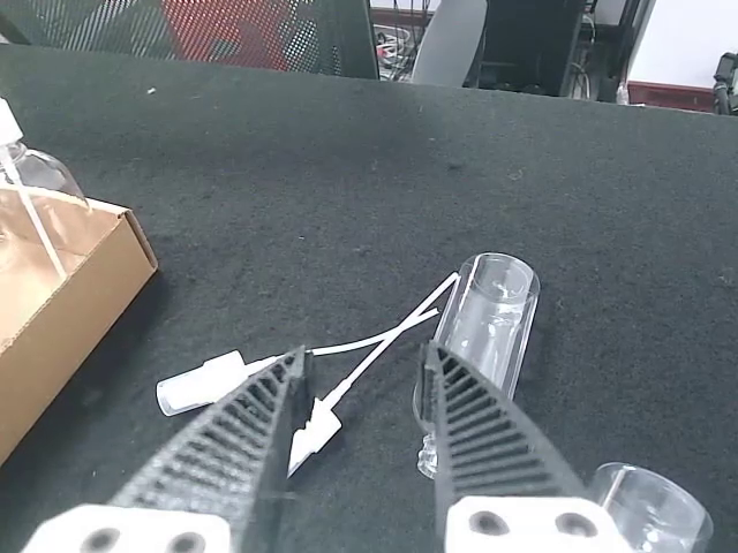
farther from lens, the uncapped bottle at (490, 317) or the point at (605, 282): the point at (605, 282)
the point at (43, 139) observed depth: 44.8 centimeters
the point at (635, 334) depth estimate: 28.2 centimeters
proximity winner the point at (30, 106) vs the point at (318, 463): the point at (318, 463)
the point at (502, 363) depth (from camera): 24.9 centimeters
camera-to-point at (629, 347) distance: 27.8 centimeters
